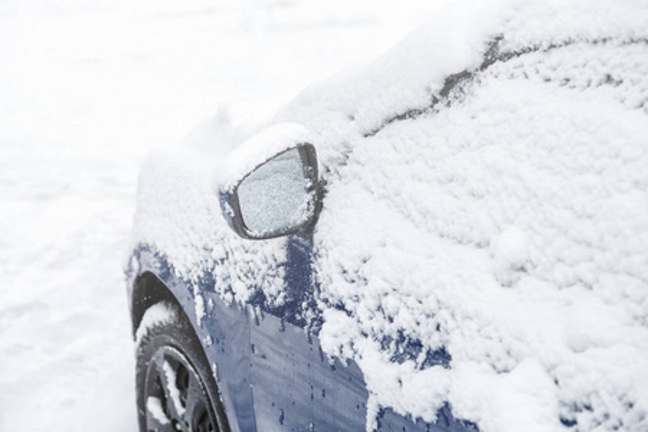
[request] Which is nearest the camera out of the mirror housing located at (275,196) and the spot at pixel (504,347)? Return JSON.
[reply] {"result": "spot at pixel (504,347)"}
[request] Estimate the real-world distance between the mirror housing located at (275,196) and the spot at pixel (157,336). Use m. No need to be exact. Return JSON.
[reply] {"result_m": 0.8}
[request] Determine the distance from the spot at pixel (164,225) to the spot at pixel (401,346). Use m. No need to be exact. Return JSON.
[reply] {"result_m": 1.0}
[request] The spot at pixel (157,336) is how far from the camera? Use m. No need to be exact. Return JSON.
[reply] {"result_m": 2.6}
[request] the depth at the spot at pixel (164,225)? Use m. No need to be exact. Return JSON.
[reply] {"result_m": 2.5}
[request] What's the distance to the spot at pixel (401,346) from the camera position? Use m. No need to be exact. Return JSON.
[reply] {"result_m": 1.8}
